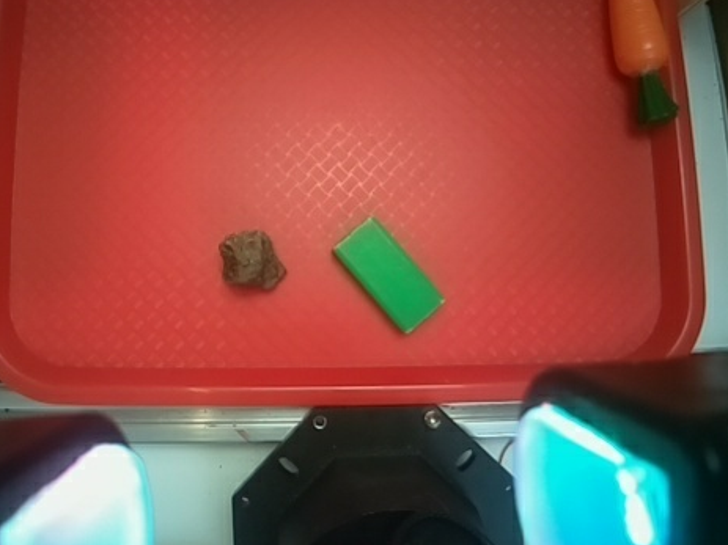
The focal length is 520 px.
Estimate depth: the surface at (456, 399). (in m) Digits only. 0.30
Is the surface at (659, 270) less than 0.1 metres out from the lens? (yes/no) no
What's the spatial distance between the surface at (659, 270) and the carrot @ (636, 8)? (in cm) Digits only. 16
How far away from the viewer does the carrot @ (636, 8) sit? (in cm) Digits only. 32
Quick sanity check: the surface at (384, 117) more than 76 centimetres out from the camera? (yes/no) no
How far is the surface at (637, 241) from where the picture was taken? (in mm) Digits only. 327
